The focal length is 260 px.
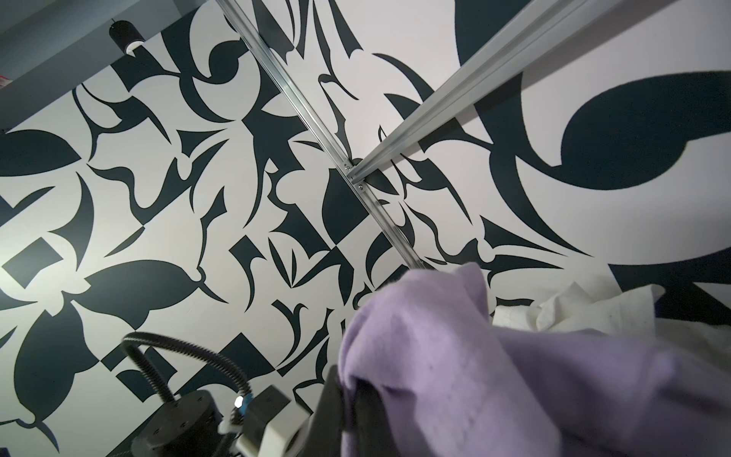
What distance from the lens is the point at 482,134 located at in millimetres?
286

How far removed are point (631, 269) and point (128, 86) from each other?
926mm

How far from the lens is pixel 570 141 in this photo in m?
0.218

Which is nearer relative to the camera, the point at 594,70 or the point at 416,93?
the point at 594,70

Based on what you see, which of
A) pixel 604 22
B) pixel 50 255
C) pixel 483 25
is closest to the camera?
pixel 604 22

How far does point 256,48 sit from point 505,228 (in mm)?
678

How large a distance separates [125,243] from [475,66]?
2.484 feet

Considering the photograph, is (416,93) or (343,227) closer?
(416,93)

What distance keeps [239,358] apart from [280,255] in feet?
0.887

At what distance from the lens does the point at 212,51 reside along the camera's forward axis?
2.060 ft

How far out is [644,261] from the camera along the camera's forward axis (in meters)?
0.232

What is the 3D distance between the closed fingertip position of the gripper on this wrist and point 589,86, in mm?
245

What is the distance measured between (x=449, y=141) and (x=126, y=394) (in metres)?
0.862

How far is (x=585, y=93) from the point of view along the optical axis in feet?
0.620

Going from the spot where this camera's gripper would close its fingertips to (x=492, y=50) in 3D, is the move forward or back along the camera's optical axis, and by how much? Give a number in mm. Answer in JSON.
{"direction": "forward", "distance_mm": 88}

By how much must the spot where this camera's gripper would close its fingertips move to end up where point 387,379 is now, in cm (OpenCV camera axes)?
(1.1, -1.3, -2.5)

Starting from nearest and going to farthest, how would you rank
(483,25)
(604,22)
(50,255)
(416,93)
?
(604,22)
(483,25)
(416,93)
(50,255)

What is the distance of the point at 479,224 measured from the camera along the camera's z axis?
0.401 m

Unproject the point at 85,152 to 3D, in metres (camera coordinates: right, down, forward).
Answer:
(-0.599, -0.165, 0.576)

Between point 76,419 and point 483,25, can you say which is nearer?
point 483,25

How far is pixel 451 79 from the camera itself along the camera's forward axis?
0.734 ft

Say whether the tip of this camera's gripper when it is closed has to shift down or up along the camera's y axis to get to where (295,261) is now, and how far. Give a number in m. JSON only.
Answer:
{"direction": "down", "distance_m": 0.030}

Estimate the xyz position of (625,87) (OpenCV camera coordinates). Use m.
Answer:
(0.184, -0.089, 0.171)

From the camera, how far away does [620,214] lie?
0.736 feet

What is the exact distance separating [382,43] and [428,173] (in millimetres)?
189

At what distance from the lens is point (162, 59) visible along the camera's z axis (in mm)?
605

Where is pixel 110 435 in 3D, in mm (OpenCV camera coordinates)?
(-568, 456, 604)
